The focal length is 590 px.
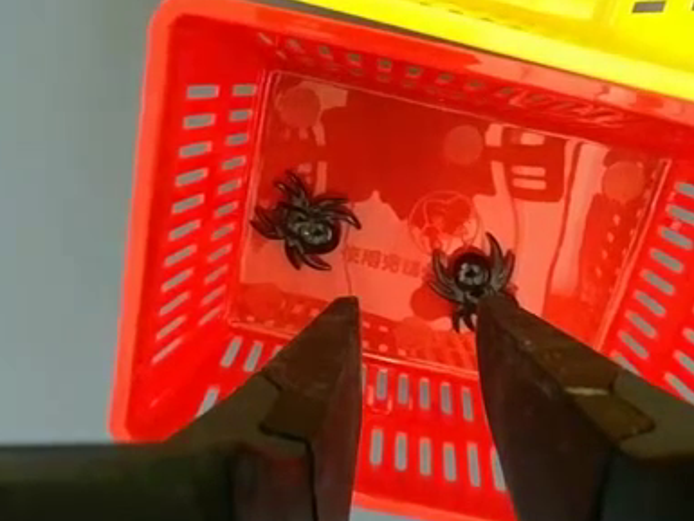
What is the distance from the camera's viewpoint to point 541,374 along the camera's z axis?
0.075m

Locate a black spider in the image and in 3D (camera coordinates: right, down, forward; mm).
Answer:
[473, 274], at (40, 4, 186)

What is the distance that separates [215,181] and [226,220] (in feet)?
0.058

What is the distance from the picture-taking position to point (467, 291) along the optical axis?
18.8 centimetres

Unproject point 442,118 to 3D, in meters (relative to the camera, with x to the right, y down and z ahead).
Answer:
(0.029, -0.043, 0.173)

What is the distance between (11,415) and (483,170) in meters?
0.196

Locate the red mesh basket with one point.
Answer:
(191, 233)

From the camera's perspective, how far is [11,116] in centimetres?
19.0

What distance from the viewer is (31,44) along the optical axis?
18.2cm

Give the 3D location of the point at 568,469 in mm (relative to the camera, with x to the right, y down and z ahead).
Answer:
(26, 25, 69)

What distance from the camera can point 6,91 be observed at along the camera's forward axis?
187 millimetres

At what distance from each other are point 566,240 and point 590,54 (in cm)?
8.0

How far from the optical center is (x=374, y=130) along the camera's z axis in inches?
6.95

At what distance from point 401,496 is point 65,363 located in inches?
5.27

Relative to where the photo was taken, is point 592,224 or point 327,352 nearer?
point 327,352

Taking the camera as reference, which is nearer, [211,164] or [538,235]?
[211,164]

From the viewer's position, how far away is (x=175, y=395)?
167mm

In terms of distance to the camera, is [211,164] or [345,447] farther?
[211,164]

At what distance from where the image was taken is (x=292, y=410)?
66 millimetres
